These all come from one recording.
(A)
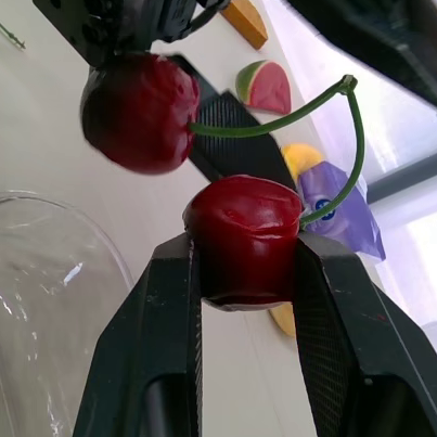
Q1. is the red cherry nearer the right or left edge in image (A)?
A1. left

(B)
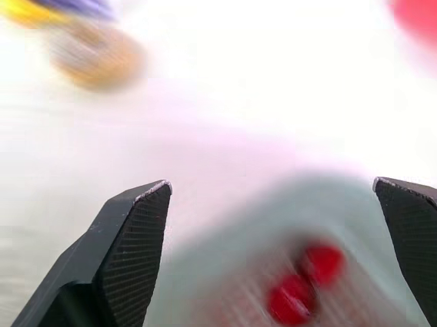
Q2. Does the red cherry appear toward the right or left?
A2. right

